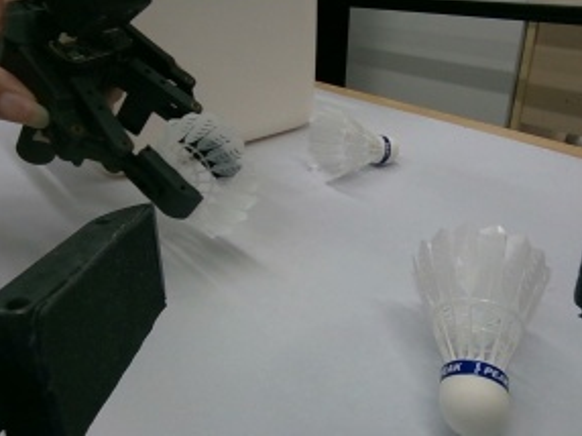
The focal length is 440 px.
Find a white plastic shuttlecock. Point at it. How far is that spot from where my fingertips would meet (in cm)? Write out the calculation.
Where the fingertips would meet: at (363, 216), depth ≈ 11.2 cm
White plastic shuttlecock: at (481, 269), depth ≈ 18.8 cm
Ahead = object depth − fingertip depth = 18.8 − 11.2 = 7.6 cm
Right of the fingertips ≈ 5.6 cm
Down from the fingertips ≈ 2.7 cm
Distance = √(ahead² + right² + down²) = √(7.6² + 5.6² + 2.7²) = 9.8 cm
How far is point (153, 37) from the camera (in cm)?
34.1
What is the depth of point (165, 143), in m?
0.256
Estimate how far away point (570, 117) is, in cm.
136.9
